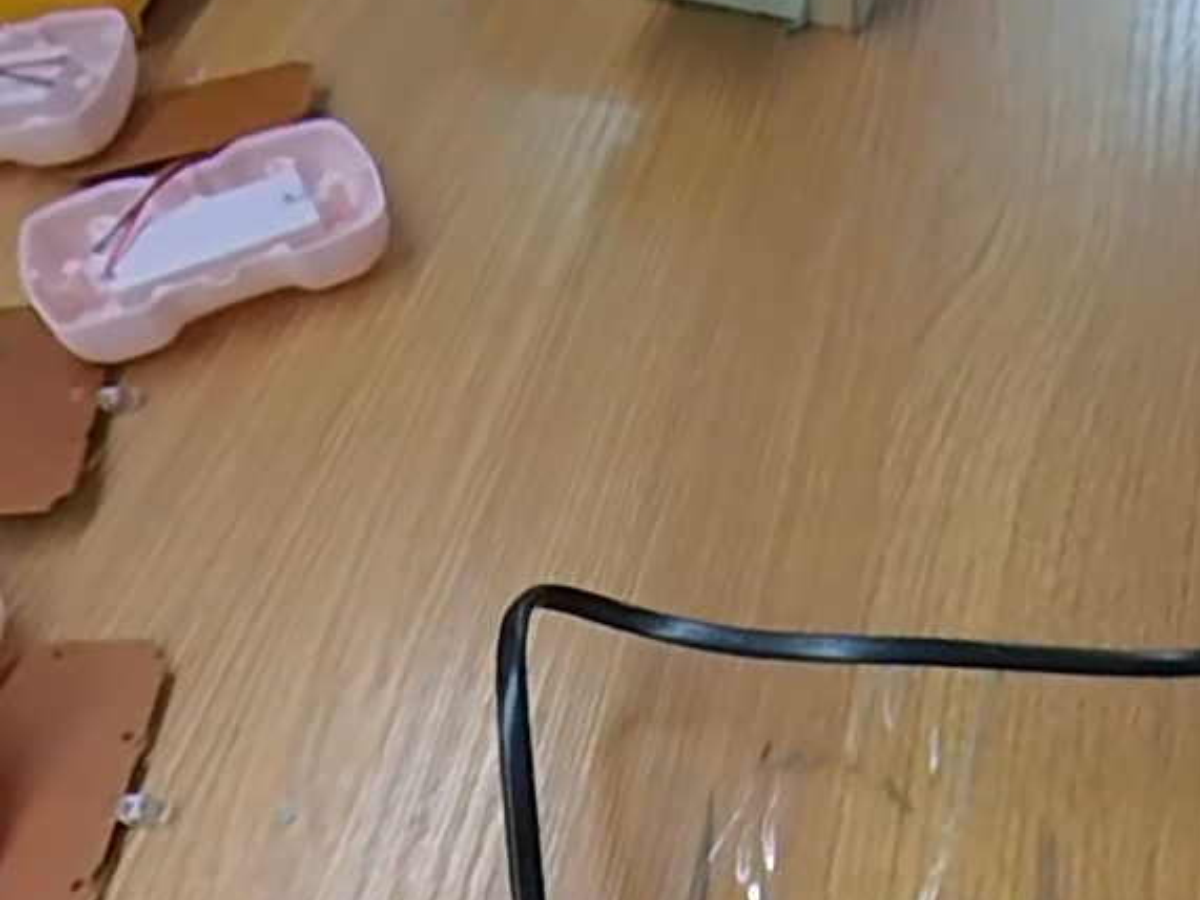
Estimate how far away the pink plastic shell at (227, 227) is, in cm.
32.4
